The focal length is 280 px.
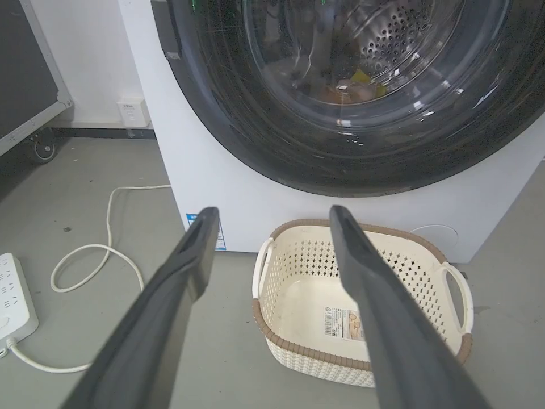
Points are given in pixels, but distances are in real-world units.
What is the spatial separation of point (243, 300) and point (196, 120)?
0.36 metres

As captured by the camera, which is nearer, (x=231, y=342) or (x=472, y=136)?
(x=472, y=136)

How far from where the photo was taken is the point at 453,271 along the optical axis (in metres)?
0.41

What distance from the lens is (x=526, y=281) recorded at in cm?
58.4

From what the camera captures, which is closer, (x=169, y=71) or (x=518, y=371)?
(x=169, y=71)

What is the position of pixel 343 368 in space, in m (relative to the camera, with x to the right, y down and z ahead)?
(0.091, 0.211, 0.356)

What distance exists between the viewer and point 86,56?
0.92 meters

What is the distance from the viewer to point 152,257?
66.3cm

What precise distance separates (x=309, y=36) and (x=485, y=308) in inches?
23.97

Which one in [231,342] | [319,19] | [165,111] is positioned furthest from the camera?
[231,342]

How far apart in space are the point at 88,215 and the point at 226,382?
2.000ft

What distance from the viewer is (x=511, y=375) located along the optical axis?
0.45 m

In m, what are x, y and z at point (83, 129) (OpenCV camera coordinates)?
(-0.770, -0.304, 1.116)

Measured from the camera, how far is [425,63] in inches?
14.19

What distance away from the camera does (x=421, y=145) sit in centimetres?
37.4

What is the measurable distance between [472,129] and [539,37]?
11.6cm

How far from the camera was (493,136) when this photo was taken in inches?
13.48

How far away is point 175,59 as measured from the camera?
13.09 inches

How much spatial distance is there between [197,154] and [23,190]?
0.81 m

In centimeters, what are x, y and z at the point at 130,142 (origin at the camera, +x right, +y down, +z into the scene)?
(-56.0, -24.6, 109.6)

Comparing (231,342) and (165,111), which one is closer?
(165,111)

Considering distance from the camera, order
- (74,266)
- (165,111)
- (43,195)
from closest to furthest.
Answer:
(165,111)
(74,266)
(43,195)

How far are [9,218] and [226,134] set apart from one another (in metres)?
0.81
